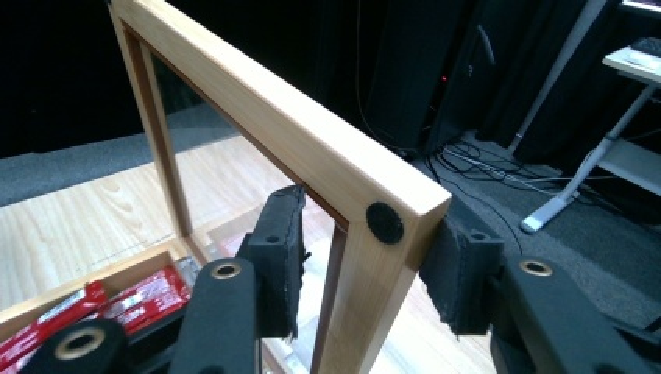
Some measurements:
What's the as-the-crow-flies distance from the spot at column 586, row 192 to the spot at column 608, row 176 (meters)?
0.123 m
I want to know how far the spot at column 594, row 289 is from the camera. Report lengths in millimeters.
1297 mm
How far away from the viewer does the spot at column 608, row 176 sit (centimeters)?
165.6 cm
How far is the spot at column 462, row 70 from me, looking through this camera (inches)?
55.3 in
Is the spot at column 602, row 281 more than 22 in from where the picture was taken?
yes
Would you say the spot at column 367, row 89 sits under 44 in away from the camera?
no
